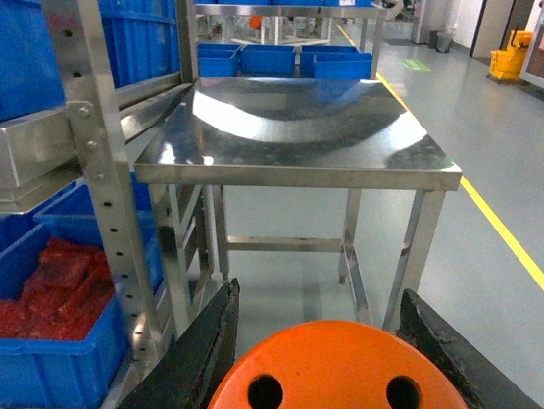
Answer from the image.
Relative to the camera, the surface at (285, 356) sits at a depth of 6.8 cm.
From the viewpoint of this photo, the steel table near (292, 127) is 82.4 cm away.
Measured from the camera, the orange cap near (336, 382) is 6.3 cm away.
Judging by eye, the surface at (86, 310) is 88.2 cm from the camera.
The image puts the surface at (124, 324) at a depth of 74.9 cm.
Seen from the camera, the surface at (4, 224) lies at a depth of 111.8 cm.
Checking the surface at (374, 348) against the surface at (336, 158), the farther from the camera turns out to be the surface at (336, 158).
